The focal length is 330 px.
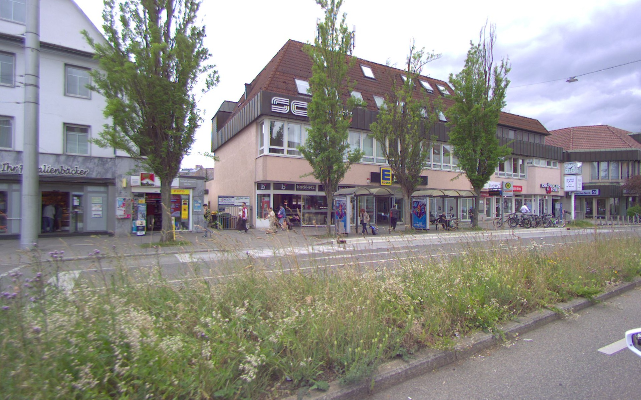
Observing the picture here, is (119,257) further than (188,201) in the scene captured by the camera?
No

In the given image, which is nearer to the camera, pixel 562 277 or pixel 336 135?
pixel 562 277

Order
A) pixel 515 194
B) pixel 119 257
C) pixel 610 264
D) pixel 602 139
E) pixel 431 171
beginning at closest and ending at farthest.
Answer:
pixel 610 264, pixel 119 257, pixel 431 171, pixel 515 194, pixel 602 139

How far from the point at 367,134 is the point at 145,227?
14802mm

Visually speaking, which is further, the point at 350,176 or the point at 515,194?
the point at 515,194

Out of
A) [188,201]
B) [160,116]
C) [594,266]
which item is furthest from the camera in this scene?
[188,201]

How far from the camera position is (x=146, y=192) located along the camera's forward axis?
21804 millimetres

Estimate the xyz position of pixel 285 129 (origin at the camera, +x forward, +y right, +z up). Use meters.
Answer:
(22.11, -2.52, 4.71)

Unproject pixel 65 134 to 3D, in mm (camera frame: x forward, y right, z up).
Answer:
(17277, -13523, 3412)

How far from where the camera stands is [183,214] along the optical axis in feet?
63.4

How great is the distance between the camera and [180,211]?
19.2 m

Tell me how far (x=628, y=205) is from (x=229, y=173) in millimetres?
40403

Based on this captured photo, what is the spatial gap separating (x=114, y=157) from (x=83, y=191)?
2375 mm

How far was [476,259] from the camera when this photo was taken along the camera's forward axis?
4601mm

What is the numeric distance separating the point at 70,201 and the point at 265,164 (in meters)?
10.7

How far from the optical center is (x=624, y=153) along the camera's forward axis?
39499 mm

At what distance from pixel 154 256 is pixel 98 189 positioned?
10.3m

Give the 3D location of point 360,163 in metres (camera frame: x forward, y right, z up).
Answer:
(24.97, 2.86, 2.84)

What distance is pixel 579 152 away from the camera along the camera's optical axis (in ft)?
134

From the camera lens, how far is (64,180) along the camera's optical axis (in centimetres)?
1681

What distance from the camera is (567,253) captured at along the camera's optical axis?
6.02m

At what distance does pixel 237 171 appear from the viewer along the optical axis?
1037 inches

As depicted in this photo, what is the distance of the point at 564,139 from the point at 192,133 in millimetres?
46865
